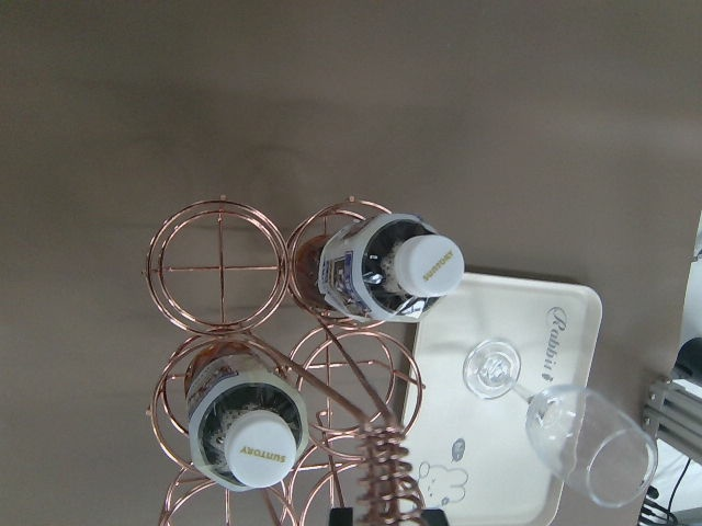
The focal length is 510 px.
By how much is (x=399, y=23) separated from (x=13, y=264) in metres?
0.39

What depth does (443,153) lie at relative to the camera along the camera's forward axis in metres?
0.50

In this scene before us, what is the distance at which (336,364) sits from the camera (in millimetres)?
507

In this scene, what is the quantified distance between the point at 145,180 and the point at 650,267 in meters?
0.55

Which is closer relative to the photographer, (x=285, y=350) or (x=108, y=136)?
(x=108, y=136)

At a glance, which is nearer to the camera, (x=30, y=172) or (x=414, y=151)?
(x=30, y=172)

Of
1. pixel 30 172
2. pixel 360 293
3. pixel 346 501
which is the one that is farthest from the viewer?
pixel 346 501

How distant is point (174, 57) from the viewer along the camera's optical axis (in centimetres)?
42.1

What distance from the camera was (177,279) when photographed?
1.506 ft

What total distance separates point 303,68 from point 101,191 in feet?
0.66

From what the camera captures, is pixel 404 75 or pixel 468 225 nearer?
pixel 404 75

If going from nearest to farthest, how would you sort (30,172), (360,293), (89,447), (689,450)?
(360,293), (30,172), (89,447), (689,450)

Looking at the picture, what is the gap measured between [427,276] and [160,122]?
0.934 ft

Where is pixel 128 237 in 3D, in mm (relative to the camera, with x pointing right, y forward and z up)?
(-192, 441, 25)

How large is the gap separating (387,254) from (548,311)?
0.34m

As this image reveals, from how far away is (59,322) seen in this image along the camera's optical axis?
441 mm

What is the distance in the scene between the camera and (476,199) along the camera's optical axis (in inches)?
20.32

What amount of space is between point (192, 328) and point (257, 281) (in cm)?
7.2

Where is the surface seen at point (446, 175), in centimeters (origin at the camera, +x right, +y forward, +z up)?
(9.4, 50.3, 8.9)

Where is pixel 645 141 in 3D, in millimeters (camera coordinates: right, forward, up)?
(319, 552, 135)

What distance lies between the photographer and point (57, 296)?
0.44 m

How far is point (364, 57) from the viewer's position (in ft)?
1.51

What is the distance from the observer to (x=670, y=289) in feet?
1.98
